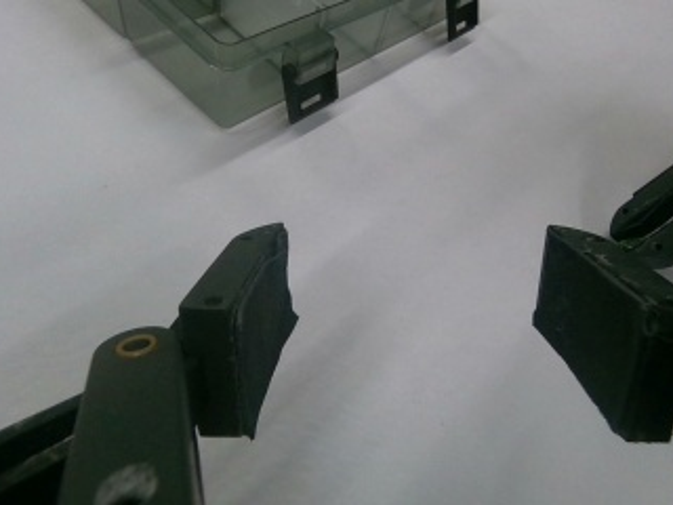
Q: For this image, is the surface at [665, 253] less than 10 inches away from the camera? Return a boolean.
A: True
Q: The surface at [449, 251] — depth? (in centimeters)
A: Its depth is about 18.4 centimeters.
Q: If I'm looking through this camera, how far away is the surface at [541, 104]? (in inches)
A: 9.8 inches.
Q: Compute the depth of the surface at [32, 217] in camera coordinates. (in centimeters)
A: Estimated at 15.6 centimeters.
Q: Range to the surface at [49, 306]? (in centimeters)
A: 14.3 centimeters or so.
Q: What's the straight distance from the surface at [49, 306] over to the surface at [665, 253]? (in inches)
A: 8.9 inches
